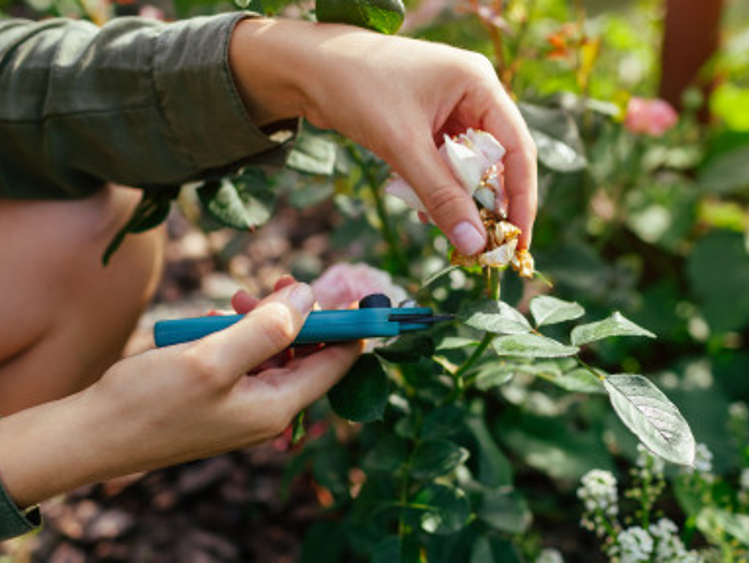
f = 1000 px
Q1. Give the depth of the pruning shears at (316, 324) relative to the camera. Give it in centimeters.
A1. 55.6 cm

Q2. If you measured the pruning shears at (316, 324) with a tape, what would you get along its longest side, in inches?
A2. 6.5 in

